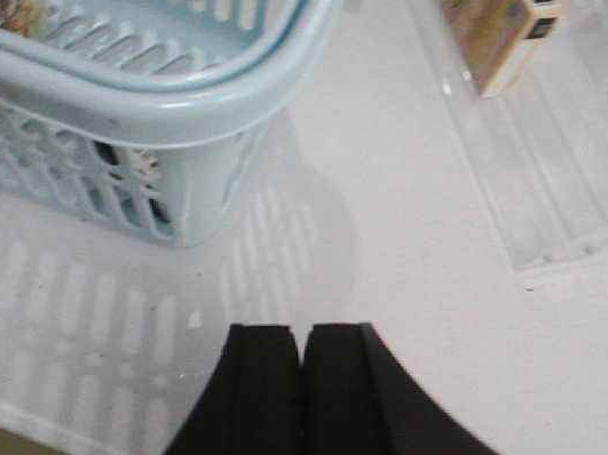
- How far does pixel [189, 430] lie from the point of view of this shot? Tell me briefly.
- The depth is 8.2 cm.
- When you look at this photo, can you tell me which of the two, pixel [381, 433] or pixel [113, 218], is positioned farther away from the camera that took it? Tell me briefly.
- Pixel [113, 218] is the more distant one.
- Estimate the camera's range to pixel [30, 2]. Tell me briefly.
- Roughly 35.0 cm from the viewpoint.
